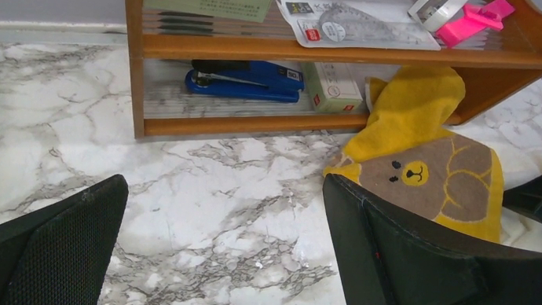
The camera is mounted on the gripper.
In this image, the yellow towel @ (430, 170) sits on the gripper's right.
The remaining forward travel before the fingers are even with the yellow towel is sixteen centimetres.
